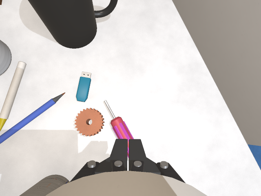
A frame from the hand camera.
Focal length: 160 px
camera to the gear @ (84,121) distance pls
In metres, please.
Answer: 0.220 m
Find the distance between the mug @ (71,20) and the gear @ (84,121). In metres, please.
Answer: 0.130 m
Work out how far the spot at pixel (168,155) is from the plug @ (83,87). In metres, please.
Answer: 0.167 m
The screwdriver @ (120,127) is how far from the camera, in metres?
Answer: 0.227 m
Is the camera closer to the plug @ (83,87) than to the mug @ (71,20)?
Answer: no
